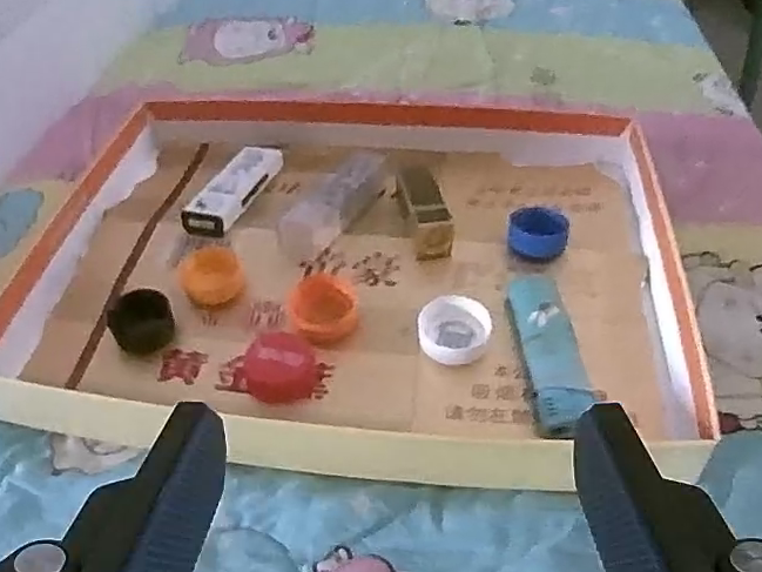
Suppose a gust pushed the black cap at (140, 321) leftward in the camera's view. Would that bring it nearer to the blue cap at (537, 233) side to side? Format: JSON Answer: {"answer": "no"}
To slide the shallow orange-rimmed cardboard tray at (669, 281) away from the centre of the photo, which side of it should I push, right or left? Format: JSON Answer: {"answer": "left"}
If the red cap at (280, 364) had been mistakenly moved to exactly where the teal lighter is, which way would it need to go back in the image, right or left? Format: JSON Answer: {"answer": "left"}
